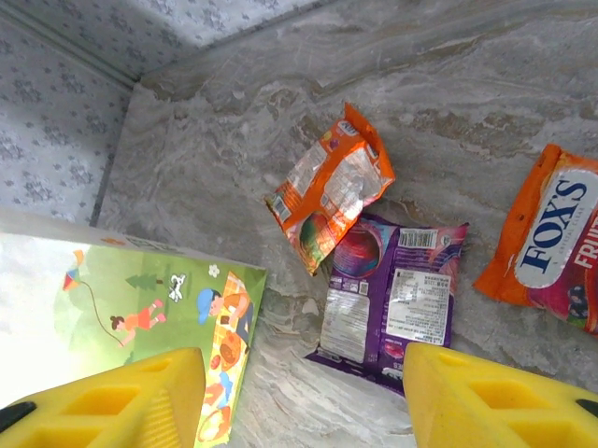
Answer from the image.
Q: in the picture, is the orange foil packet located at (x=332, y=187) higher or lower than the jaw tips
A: Higher.
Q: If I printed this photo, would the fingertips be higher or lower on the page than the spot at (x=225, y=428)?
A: Higher.
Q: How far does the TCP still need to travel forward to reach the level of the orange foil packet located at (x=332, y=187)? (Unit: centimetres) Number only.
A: 29
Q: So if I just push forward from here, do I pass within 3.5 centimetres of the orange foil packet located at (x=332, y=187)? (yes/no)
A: No.
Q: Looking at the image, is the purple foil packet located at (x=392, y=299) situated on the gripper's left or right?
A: right
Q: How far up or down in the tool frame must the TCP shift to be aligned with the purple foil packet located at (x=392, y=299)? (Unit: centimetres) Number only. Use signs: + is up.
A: -13
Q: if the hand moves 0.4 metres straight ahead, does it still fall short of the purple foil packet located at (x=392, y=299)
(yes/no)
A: No.
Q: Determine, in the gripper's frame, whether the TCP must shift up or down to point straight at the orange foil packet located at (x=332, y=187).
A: down
